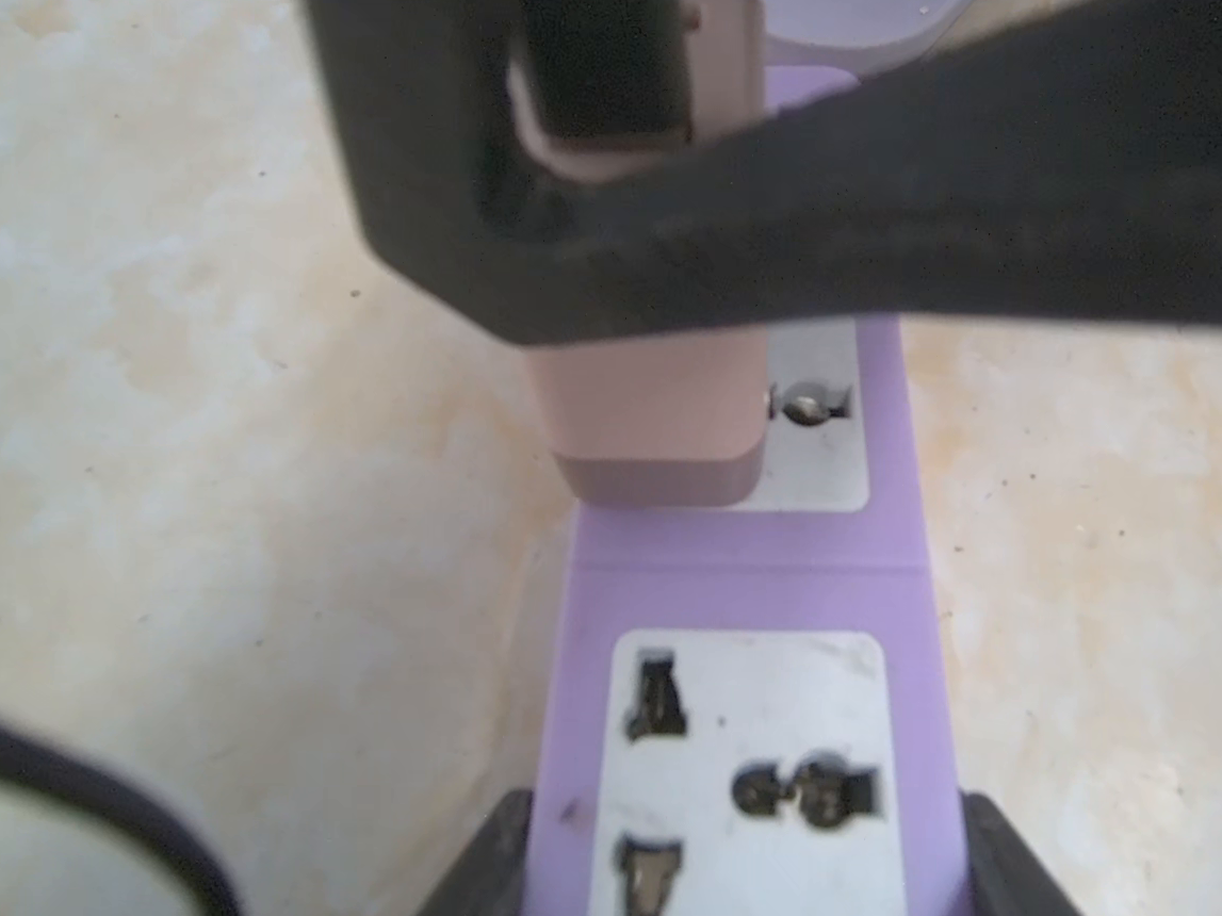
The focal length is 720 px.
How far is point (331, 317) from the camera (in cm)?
14.5
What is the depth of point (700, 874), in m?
0.073
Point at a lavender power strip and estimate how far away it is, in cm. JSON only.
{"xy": [730, 571], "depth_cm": 8.9}
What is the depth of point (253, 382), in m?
0.136
